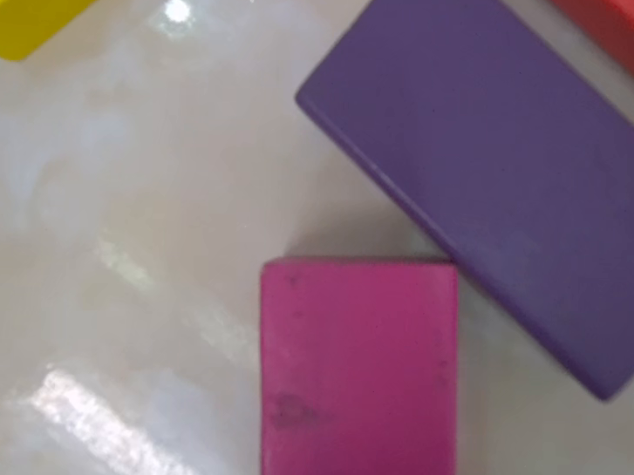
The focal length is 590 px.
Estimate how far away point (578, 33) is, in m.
0.09
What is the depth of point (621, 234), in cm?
8.0
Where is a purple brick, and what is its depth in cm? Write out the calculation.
Location: (576, 224)
Edges: (444, 247), (593, 90)
Apparent size = √((593 - 444)² + (247 - 90)²) = 216 px
Actual size ≈ 2.9 cm
Distance = focal length × actual size / apparent size = 590 × 2.9 / 216 = 7.9 cm
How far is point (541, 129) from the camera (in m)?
0.08
